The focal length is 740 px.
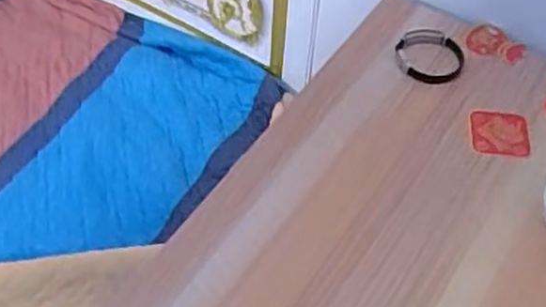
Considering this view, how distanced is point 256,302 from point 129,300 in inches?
4.00

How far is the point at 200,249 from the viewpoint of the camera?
619 mm

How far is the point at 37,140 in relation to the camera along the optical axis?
1067 mm

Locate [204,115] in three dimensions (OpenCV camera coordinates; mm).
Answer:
(-100, -56, 1085)

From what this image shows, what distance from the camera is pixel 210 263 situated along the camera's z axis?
60.8 cm

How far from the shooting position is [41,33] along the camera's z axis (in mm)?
1212

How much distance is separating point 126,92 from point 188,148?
15.0 cm

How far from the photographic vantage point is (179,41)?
116.4 cm

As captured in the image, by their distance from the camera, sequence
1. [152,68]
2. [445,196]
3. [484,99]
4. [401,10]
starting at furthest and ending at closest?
1. [152,68]
2. [401,10]
3. [484,99]
4. [445,196]

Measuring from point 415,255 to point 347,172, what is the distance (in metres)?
0.102

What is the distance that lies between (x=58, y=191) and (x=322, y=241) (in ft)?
1.665

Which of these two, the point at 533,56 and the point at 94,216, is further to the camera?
the point at 94,216

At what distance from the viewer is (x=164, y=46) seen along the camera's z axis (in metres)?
1.172

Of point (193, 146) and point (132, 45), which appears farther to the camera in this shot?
point (132, 45)

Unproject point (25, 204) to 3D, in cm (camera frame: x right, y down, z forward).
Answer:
(-33.3, 6.9, 99.0)

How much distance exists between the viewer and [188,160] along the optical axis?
103.6 cm

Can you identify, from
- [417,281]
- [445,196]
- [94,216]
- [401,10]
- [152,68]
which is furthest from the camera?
[152,68]

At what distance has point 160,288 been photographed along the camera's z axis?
23.30 inches

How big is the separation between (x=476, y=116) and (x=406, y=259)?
7.67 inches

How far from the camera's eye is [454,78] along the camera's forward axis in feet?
2.500

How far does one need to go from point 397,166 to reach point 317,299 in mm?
162

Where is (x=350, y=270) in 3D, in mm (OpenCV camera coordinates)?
(63, 96, 600)

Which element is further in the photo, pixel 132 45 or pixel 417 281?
pixel 132 45
